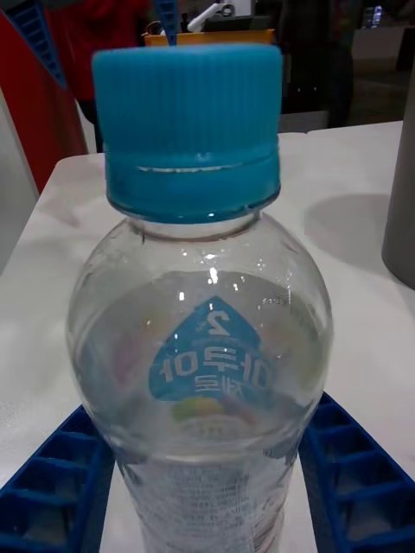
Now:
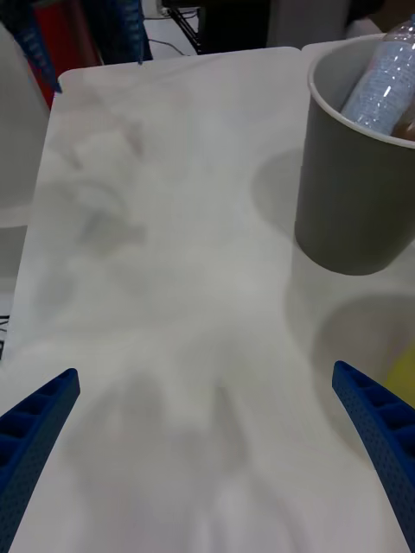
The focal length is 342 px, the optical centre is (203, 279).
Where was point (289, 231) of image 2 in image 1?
[379, 269]
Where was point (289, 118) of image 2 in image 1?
[321, 175]
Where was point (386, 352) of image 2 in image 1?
out of view
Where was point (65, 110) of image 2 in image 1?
[63, 182]
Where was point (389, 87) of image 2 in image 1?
out of view
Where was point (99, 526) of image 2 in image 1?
out of view
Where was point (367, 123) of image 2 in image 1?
out of view
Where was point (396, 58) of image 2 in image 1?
out of view
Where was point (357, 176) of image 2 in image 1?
out of view
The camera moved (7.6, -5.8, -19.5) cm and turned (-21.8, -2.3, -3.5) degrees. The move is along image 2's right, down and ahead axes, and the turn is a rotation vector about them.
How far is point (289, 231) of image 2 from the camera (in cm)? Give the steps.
Same point in image 1: (379, 269)
Lens distortion: small
With the camera's turn undone = (379, 269) rotated by (21.8, 2.3, 3.5) degrees = (417, 142)
Shift in x = 417 − 289 = 128 px
Pixels from centre = 417 − 203 = 214 px
Depth = (focal length × move right − pixels from centre × move ahead) / shift = (342 × 7.6 − 214 × (-19.5)) / 128 = (2599.2 − (-4173)) / 128 = 6772.2 / 128 = 52.9 cm
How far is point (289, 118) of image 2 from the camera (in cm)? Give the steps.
Same point in image 1: (321, 175)
Lens distortion: small
With the camera's turn undone = (321, 175) rotated by (21.8, 2.3, 3.5) degrees = (377, 12)
Shift in y = 12 − 118 = -106 px
Pixels from centre = 12 − 279 = -267 px
Depth = (focal length × move down − pixels from centre × move ahead) / shift = (342 × (-5.8) − (-267) × (-19.5)) / (-106) = (-1983.6 − 5206.5) / (-106) = -7190.1 / (-106) = 67.8 cm
